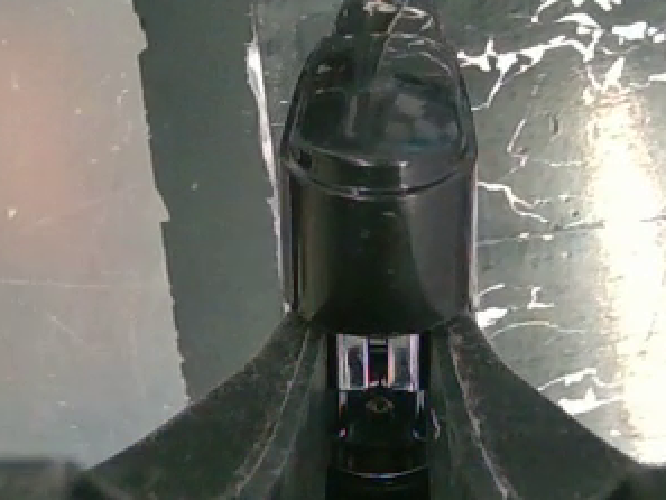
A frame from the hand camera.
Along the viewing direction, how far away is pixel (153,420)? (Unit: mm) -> Estimated at 425 millimetres.
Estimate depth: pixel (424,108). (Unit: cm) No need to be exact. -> About 12 centimetres from the camera.
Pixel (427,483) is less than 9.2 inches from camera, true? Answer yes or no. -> yes
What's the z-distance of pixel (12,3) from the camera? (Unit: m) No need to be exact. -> Close to 0.42 metres.
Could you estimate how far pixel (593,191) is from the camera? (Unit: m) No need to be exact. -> Pixel (593,191) sits about 0.39 metres away.
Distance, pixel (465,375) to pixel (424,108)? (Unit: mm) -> My estimate is 36 millimetres.
